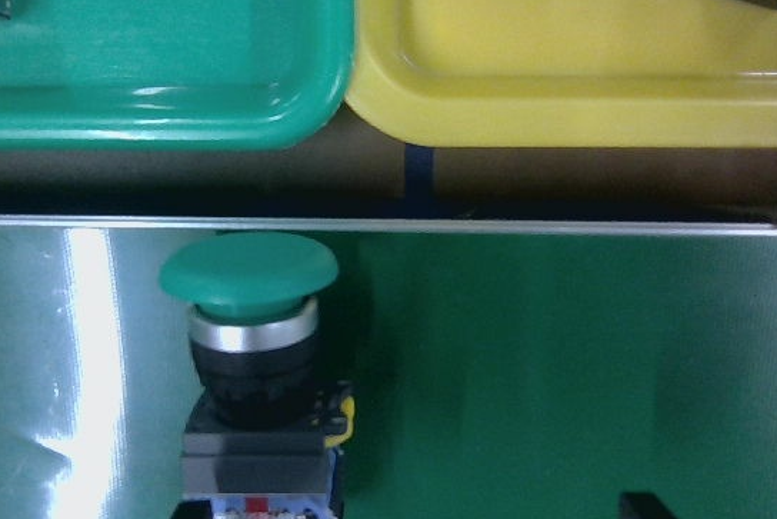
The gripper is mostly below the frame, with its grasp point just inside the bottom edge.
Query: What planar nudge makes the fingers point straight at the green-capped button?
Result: Needs 0.037m to the left and 0.058m up to point at the green-capped button.
